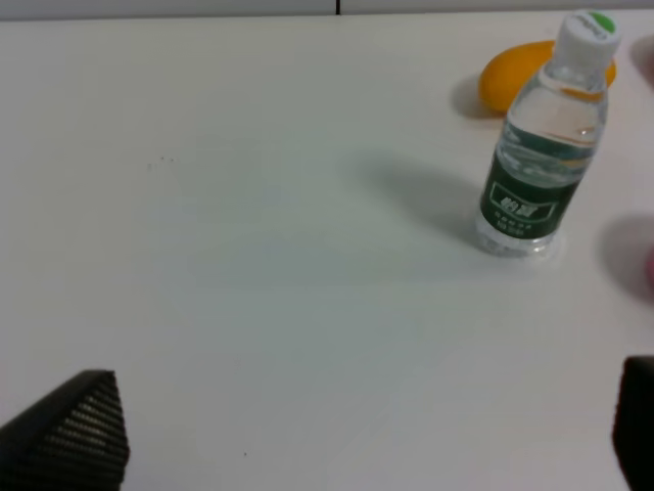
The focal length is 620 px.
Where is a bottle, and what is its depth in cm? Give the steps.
Location: (555, 122)
Edge pixels: (505, 119), (594, 149)
Span in the image = sqrt((594 - 505)^2 + (149 - 119)^2) = 94 px
Physical span: about 5.6 cm
Distance = focal length * physical span / span in the image = 620 * 5.6 / 94 = 36.9 cm
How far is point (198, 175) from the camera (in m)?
0.512
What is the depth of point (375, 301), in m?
0.431
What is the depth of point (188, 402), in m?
0.382
